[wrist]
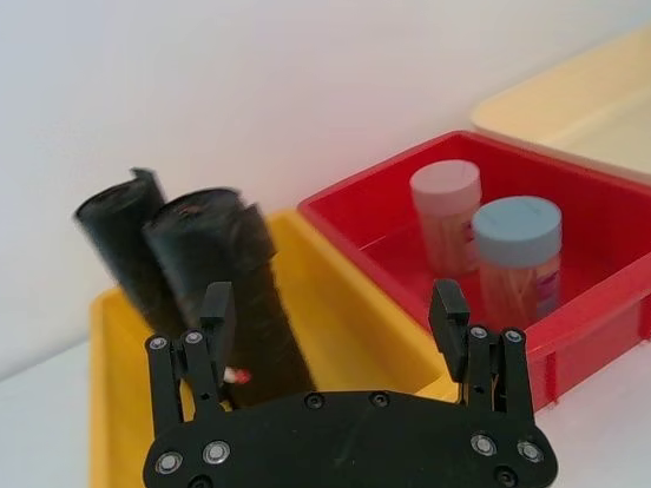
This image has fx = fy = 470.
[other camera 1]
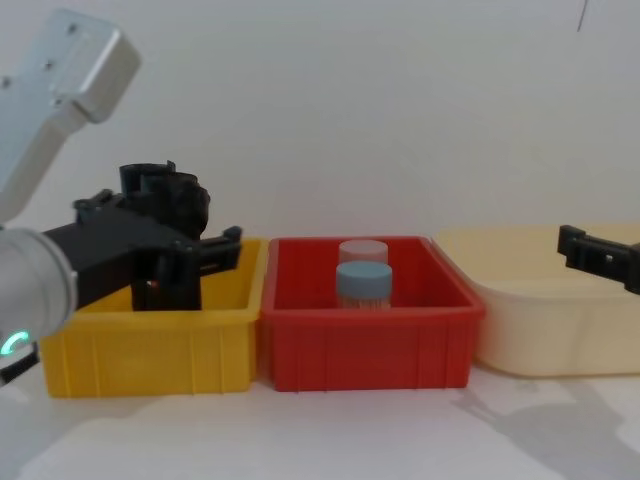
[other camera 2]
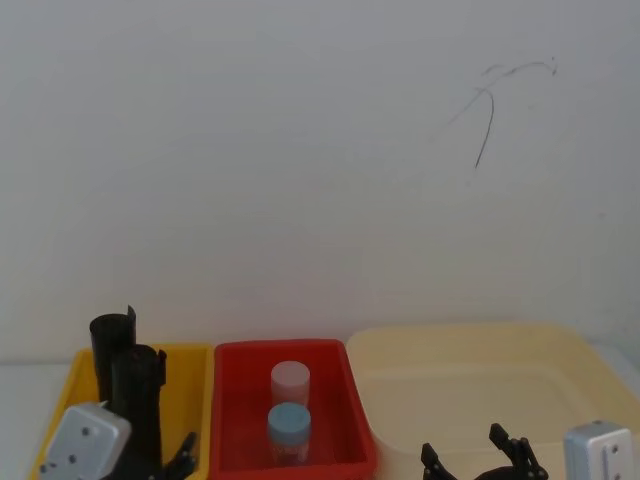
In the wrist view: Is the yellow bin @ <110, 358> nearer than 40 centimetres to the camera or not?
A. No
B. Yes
B.
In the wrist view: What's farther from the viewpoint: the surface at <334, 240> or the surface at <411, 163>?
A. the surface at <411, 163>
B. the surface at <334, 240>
A.
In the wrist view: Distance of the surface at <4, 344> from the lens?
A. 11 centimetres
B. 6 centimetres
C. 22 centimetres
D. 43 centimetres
D.
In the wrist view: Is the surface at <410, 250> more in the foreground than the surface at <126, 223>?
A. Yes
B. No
B.
